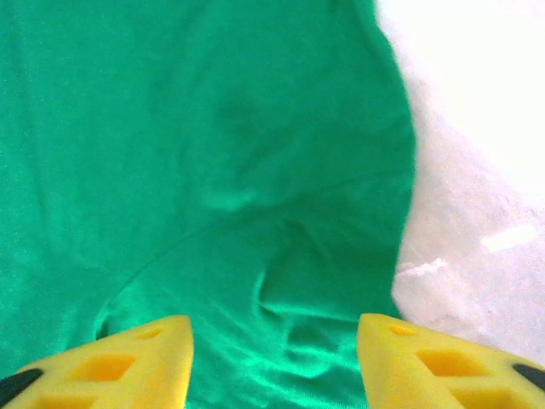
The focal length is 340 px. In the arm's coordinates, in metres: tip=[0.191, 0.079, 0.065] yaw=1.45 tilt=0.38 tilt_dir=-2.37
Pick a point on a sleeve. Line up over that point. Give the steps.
Sleeve: pixel (341, 247)
Where the gripper would land: (307, 265)
Offset right in the picture ~ 0.013 m
Offset up in the picture ~ 0.009 m
Picture right, in the arm's axes = (cos(yaw), sin(yaw)) = (cos(1.45), sin(1.45)) = (0.121, 0.993)
Picture up, in the arm's axes = (-sin(yaw), cos(yaw)) = (-0.993, 0.121)
Move = offset right * picture right + offset up * picture up = 0.013 * (0.121, 0.993) + 0.009 * (-0.993, 0.121) = (-0.007, 0.014) m
Target = tip + move = (0.191, 0.079) + (-0.007, 0.014) = (0.184, 0.093) m
Length of the move = sqrt((-0.007)**2 + 0.014**2) = 0.016 m
Lined up already (within 0.02 m)? 0.016 < 0.02, so yes
